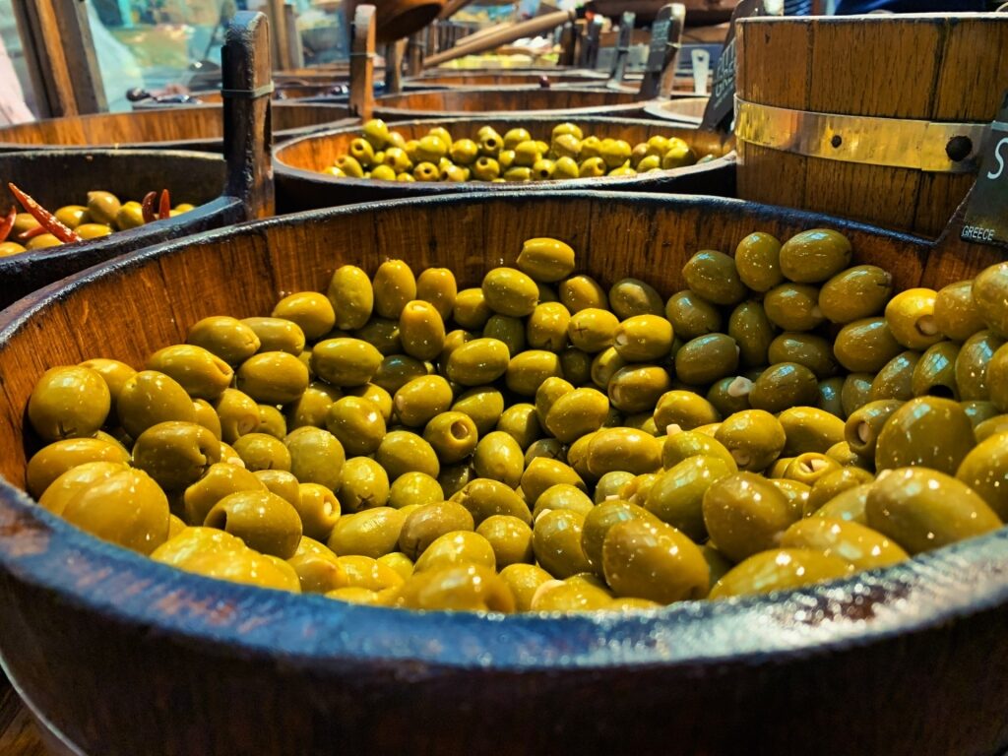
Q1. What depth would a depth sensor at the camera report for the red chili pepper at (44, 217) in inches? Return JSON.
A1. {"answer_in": 34.9}

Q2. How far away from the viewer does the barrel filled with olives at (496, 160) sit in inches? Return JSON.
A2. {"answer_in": 40.9}

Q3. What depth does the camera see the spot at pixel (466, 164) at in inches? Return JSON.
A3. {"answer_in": 40.9}

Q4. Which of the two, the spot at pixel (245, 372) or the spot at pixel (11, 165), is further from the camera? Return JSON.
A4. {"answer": "spot at pixel (11, 165)"}

